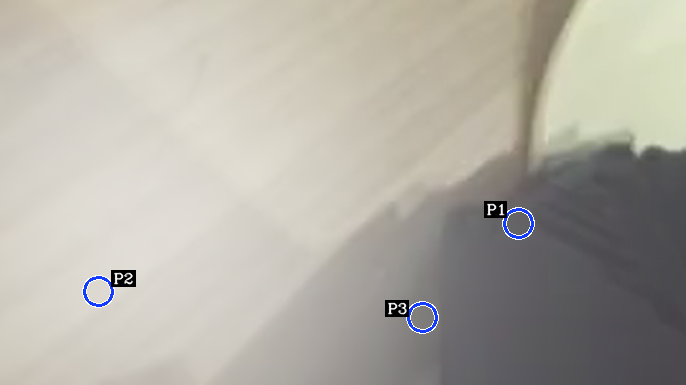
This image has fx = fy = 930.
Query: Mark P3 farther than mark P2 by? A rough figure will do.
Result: 2 inches
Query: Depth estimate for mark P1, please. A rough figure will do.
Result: 5 inches
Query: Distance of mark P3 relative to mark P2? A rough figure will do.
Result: 3 inches
